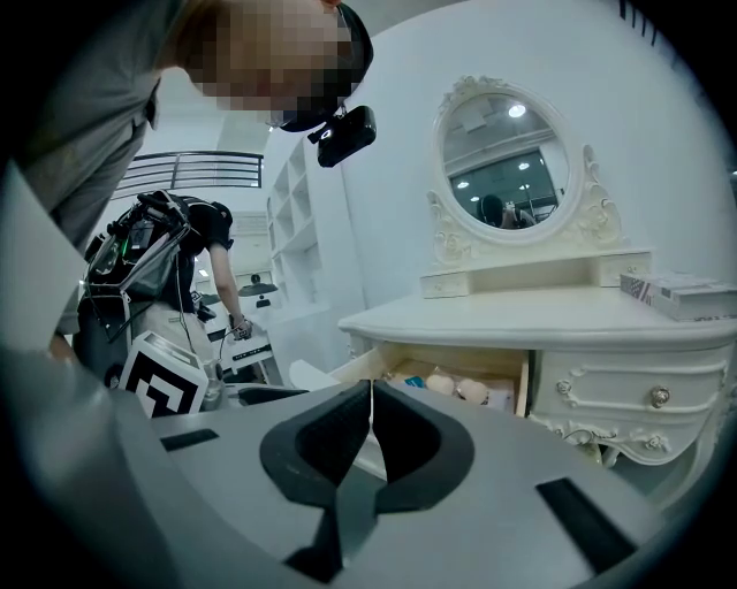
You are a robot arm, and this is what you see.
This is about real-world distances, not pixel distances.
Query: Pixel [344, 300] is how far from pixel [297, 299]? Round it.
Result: 69 centimeters
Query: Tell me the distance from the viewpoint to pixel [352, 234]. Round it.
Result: 102 centimeters
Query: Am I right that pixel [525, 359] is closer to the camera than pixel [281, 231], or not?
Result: Yes
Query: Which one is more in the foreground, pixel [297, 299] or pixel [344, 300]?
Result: Pixel [344, 300]
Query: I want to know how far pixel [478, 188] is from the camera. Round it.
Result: 53 centimeters
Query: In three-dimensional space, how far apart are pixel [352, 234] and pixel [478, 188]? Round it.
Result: 71 centimeters
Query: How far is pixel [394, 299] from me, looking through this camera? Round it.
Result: 90 centimeters
